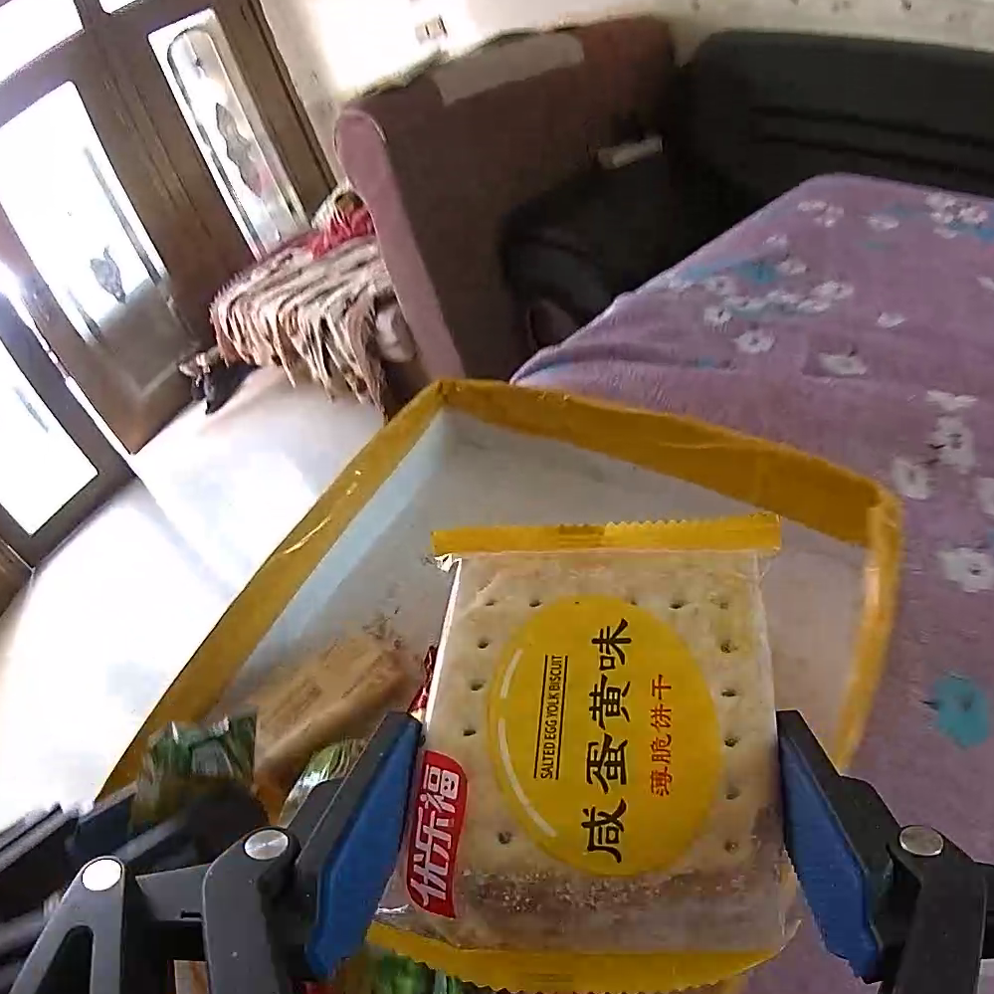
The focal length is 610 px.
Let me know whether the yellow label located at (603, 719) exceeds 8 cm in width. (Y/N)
N
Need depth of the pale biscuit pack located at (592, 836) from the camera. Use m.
0.094 m
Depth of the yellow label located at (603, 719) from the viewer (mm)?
105 mm
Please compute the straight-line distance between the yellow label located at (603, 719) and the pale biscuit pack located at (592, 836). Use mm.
21 mm
